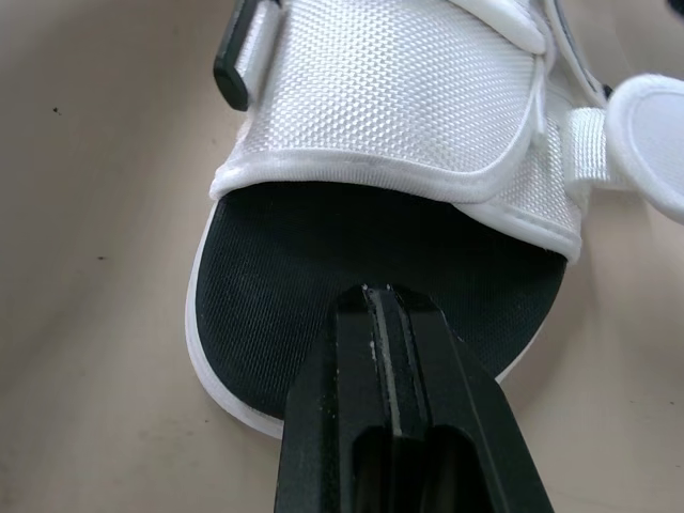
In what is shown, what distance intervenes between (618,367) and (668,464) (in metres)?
0.03

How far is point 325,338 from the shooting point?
67 mm

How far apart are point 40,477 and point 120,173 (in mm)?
75

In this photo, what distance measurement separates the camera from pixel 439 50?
0.303 ft

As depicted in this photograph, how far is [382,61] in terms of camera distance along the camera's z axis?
8.7cm

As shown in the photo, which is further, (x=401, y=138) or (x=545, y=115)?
(x=545, y=115)

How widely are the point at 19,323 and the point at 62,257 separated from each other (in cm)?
1.8

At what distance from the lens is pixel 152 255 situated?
0.11 metres

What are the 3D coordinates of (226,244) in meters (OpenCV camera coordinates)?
(-0.026, -0.003, 0.094)

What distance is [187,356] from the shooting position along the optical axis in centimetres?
9.8

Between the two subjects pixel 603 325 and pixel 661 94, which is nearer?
pixel 661 94

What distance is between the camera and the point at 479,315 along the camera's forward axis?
0.356 ft

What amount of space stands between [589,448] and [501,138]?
0.300 feet

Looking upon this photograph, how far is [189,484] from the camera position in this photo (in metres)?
0.09

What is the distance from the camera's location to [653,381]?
0.13 meters

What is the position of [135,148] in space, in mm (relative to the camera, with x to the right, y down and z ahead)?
(-60, -32, 118)

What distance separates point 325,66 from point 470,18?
0.139 ft

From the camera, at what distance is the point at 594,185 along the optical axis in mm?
103

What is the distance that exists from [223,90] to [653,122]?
0.10 meters

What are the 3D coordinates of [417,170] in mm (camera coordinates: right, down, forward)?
(15, -17, 82)

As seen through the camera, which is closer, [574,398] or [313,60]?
[313,60]
